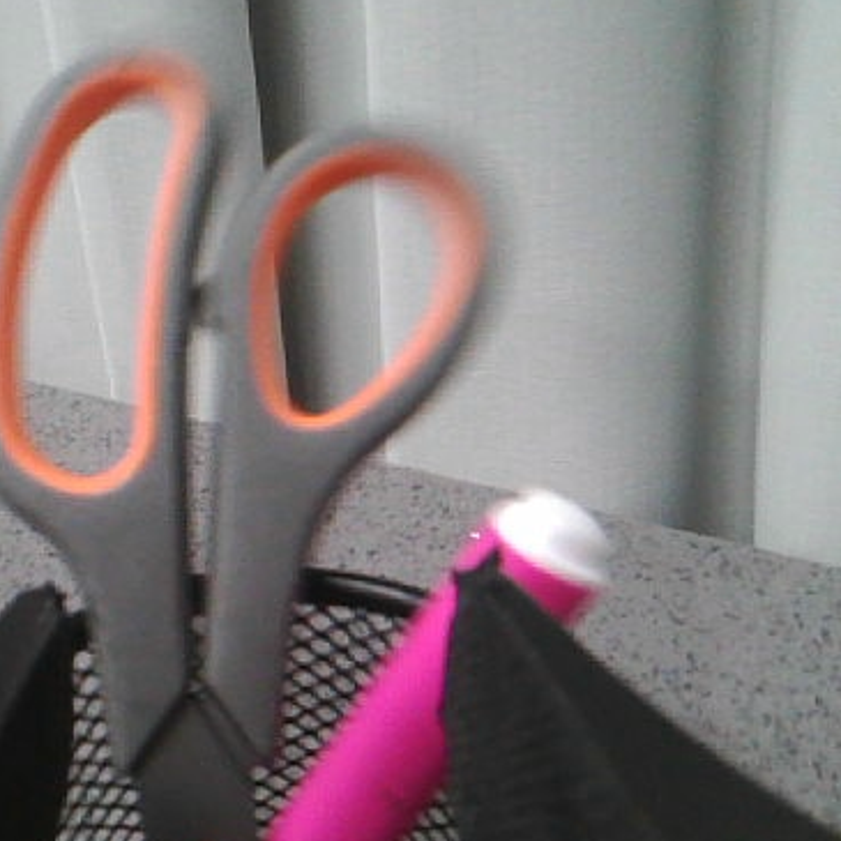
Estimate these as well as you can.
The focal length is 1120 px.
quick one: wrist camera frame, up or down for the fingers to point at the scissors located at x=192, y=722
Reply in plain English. The answer is down.
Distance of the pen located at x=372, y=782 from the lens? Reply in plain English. The depth is 5.6 inches.
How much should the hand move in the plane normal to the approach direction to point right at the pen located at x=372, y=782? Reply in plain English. It's 0.5 inches to the right and 1.1 inches down.
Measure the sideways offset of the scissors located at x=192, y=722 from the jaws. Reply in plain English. My estimate is 0.4 inches to the left.
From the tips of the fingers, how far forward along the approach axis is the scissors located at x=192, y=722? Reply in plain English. 1.1 inches.
